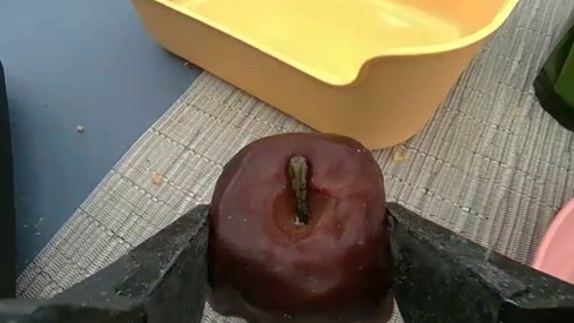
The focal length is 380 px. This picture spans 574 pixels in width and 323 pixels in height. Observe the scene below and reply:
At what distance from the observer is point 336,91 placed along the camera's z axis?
14.3 centimetres

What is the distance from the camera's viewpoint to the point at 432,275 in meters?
0.078

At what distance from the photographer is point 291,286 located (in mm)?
88

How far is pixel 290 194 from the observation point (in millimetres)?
100

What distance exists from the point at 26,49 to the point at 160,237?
233 mm

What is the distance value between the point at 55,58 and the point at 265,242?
0.724ft

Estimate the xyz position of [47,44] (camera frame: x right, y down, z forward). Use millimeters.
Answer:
(-160, -78, 241)

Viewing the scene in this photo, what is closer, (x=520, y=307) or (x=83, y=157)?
(x=520, y=307)

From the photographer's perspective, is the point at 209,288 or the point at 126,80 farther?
the point at 126,80

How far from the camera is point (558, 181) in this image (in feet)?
0.598

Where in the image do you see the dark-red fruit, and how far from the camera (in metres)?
(297, 233), 0.095 metres

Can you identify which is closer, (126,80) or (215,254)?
(215,254)

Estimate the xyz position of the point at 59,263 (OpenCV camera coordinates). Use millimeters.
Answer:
(-98, 44, 156)

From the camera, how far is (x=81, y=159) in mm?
186

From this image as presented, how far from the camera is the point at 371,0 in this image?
0.833 ft

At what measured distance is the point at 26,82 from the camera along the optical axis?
8.71 inches

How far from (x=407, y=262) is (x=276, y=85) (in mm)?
103

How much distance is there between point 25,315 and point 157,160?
0.158 metres
